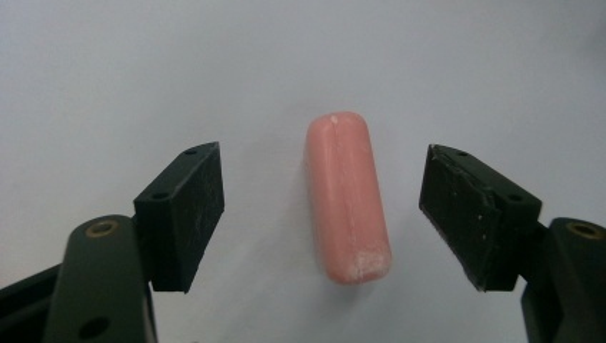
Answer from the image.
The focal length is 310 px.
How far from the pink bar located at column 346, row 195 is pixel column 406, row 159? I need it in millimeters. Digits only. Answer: 78
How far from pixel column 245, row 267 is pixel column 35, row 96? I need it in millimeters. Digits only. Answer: 174
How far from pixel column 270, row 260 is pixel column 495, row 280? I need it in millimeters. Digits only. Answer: 124
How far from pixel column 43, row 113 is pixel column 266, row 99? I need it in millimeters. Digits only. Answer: 141
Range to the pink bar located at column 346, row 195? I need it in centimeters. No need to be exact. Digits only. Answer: 13
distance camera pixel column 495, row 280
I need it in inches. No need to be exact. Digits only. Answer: 3
